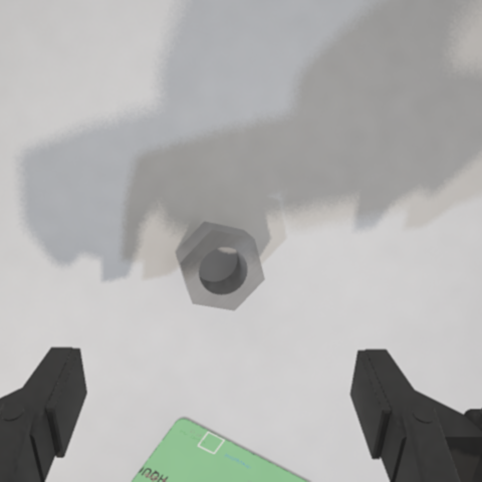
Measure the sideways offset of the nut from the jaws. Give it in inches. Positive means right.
+0.2

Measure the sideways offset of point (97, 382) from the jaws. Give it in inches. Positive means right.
-1.7

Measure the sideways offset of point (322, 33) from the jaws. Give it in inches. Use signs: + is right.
+1.4

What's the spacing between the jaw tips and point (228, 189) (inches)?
2.4

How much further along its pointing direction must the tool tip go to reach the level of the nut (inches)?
1.5

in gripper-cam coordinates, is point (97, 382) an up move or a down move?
down

